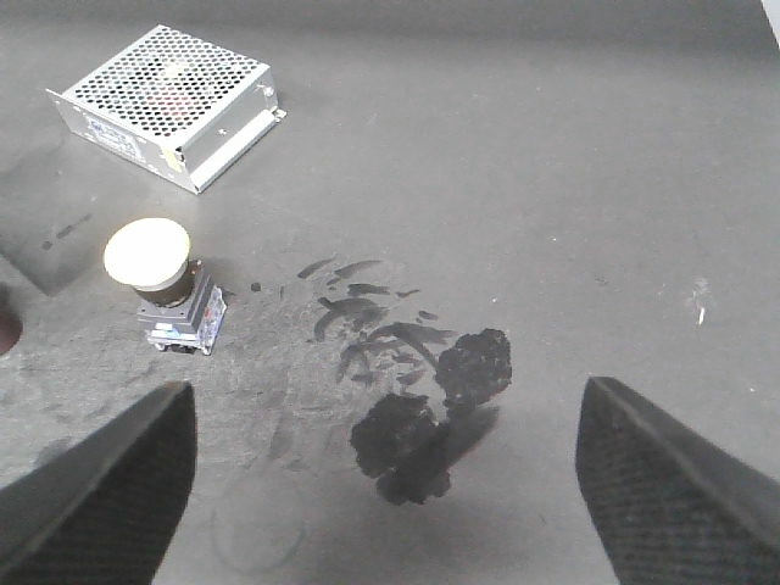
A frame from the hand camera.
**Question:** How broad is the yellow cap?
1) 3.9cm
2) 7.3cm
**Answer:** 1

